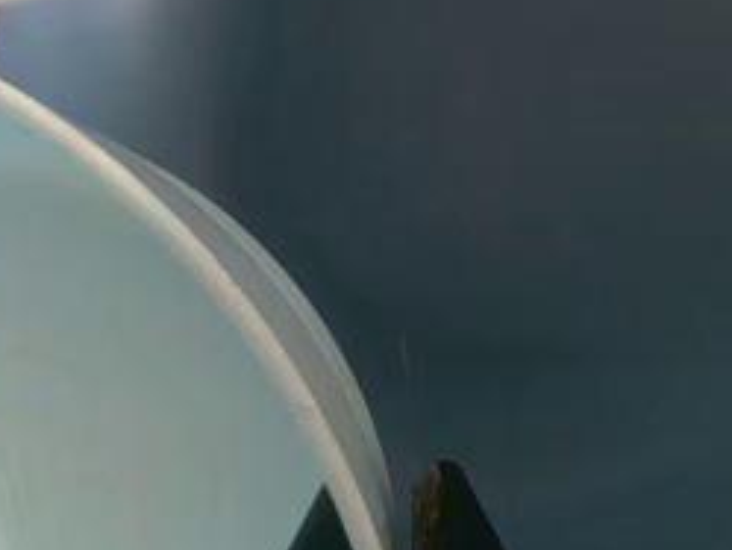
1. Estimate, in the real 3D scene, the distance from the surface at <210, 501> to the surface at <568, 136>. I need it in centimetres. Round it. Don't use digits.
Ten centimetres
2. the depth at the surface at <292, 189>, in centimetres? Round it. Don't use digits.
Twenty-two centimetres
3. I need to know: is the surface at <210, 501> nearer the camera than the surface at <568, 136> is? Write 1 for yes and 0 for no.
1
4. Give an estimate of the distance between the surface at <213, 504> and the surface at <139, 142>. I need it in centimetres. Round it. Don't use digits.
Twelve centimetres
5. Estimate the real-world distance between the surface at <10, 375> and the surface at <292, 189>. I need it in centimetres. Round it. Don't use digits.
Ten centimetres
6. What's the distance to the surface at <213, 504> from the camera position, in centimetres? Round it. Don't use digits.
Twelve centimetres
